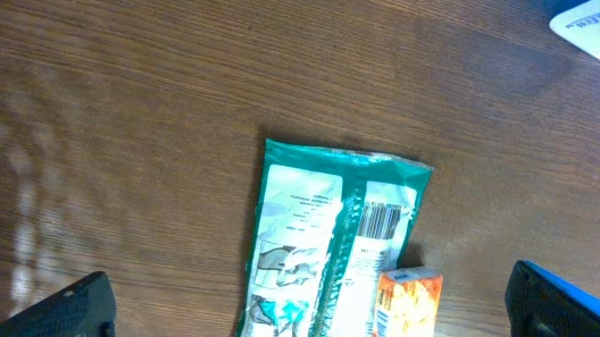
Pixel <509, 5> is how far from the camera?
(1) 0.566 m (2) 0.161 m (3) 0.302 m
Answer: 3
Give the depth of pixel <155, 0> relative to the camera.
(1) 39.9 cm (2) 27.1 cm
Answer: 2
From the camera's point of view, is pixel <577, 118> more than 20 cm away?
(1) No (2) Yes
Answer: 2
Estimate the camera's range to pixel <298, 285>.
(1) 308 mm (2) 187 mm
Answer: 1
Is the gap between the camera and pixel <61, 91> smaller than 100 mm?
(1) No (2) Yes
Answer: 1
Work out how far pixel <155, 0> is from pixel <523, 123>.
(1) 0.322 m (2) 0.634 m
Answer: 1
